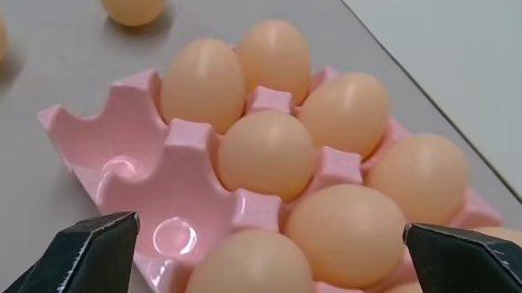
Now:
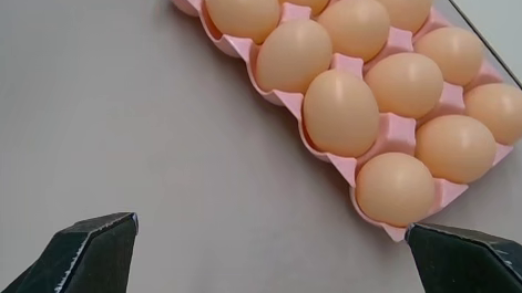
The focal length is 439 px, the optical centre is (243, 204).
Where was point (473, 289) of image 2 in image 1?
on the gripper
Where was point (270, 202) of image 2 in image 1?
out of view
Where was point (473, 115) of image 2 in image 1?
out of view
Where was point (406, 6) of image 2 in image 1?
[429, 190]
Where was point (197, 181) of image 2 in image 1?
out of view
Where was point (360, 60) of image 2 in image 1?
[361, 289]
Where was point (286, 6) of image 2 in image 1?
[243, 191]
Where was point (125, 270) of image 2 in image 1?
on the gripper
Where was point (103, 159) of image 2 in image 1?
out of view
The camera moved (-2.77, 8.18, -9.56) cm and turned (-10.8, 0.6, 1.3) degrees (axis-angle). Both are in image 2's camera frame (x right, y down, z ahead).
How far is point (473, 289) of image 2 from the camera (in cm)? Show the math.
In image 1: it moves with the camera, so can't triangulate
Depth by eye: about 7.7 cm
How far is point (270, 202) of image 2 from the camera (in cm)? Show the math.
In image 1: out of view, so can't triangulate
Depth by eye: about 23.8 cm
